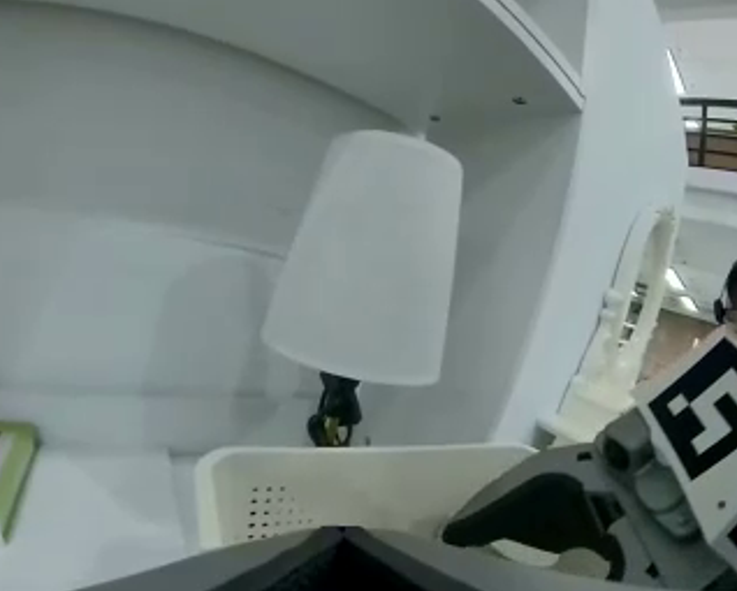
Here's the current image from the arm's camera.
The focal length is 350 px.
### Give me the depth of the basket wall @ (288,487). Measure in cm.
The basket wall @ (288,487) sits about 23.5 cm away.

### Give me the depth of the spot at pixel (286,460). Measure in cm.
The spot at pixel (286,460) sits about 23.3 cm away.

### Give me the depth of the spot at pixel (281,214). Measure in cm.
The spot at pixel (281,214) sits about 43.9 cm away.

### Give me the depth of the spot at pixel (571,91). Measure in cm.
The spot at pixel (571,91) sits about 31.0 cm away.

